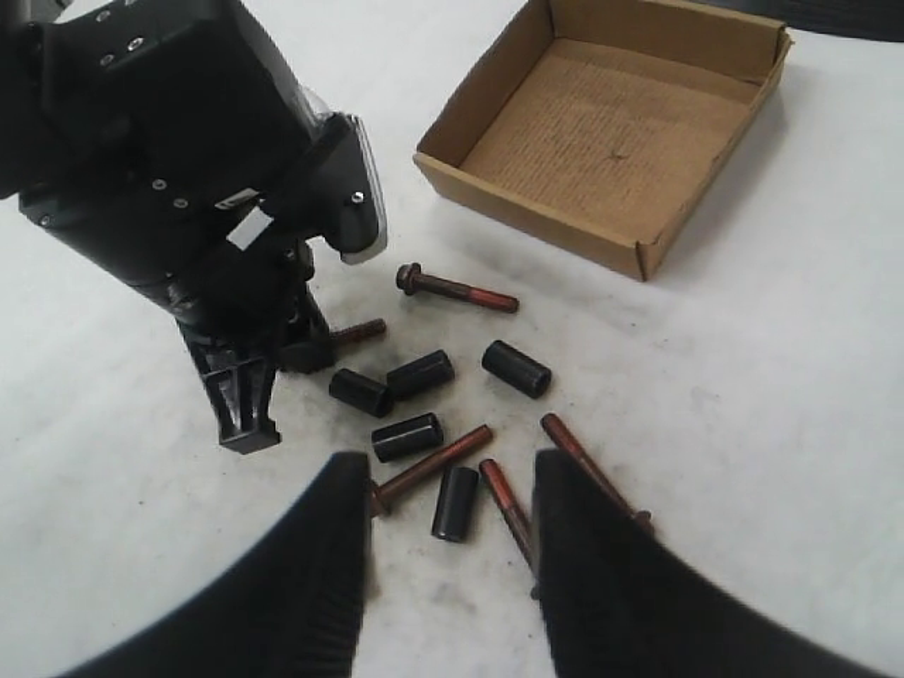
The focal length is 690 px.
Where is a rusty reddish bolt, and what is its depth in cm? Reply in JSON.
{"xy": [554, 427], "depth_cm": 34.5}
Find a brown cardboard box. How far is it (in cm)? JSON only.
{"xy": [588, 133], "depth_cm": 42.8}
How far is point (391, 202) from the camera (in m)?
0.455
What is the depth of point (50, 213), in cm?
24.6
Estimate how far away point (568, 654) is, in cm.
9.6
